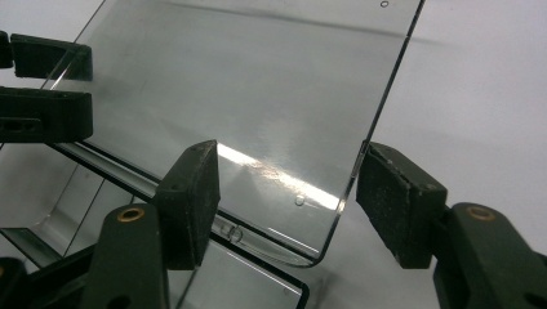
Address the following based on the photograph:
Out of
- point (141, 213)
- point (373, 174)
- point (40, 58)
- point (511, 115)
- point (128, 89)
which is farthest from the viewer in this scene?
point (128, 89)

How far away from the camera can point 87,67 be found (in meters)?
0.19

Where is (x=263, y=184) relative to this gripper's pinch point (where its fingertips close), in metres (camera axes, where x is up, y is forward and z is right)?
(-0.009, 0.032, -0.014)

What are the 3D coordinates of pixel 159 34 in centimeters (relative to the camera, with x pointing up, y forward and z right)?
(9.1, 21.1, -8.6)

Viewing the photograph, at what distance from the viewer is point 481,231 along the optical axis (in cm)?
6.0

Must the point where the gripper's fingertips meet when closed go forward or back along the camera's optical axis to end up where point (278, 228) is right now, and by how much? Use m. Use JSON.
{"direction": "forward", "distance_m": 0.023}

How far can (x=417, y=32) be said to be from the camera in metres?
0.14

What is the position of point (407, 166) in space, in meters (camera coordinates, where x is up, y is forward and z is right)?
(-0.004, 0.079, 0.038)

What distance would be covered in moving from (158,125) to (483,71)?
0.18 m

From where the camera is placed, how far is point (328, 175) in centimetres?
13.4

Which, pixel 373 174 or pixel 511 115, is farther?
pixel 511 115

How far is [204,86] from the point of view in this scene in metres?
0.18

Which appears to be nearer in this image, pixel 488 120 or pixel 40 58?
pixel 488 120

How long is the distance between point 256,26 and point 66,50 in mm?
119

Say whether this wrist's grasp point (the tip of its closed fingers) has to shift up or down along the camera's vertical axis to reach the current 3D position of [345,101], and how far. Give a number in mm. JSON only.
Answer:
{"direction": "up", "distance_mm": 34}

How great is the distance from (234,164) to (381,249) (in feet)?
0.27

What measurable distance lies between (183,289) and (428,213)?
12.2 cm

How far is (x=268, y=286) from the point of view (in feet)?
0.42

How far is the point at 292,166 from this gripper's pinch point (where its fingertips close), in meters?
0.03

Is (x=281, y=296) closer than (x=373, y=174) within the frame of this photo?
No

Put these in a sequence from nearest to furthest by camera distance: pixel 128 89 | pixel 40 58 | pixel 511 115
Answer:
pixel 511 115
pixel 40 58
pixel 128 89

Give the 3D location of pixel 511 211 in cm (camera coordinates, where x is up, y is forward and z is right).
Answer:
(-2.3, 11.0, 9.4)

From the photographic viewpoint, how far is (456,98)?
0.13 m

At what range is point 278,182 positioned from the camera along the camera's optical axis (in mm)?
142

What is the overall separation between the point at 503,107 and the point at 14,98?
192 mm

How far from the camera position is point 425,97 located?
13.4cm

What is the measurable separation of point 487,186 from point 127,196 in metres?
0.19
